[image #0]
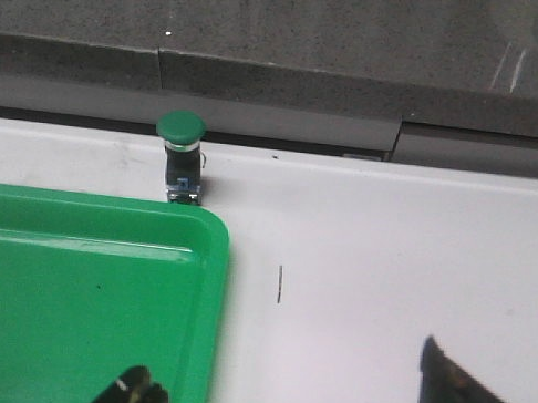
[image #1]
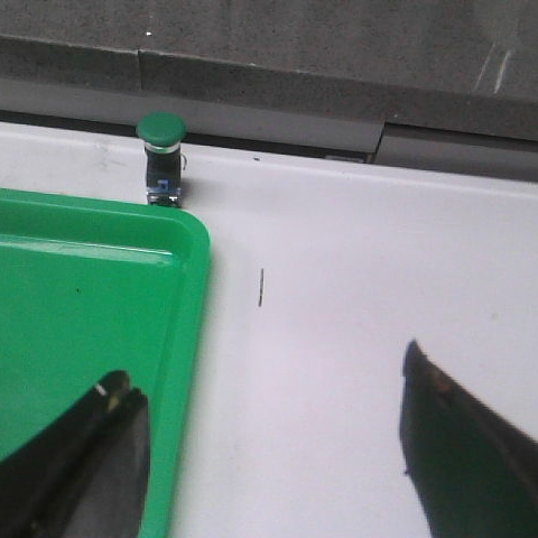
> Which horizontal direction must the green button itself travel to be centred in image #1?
right
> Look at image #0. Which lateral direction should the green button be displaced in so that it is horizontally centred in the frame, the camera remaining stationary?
right
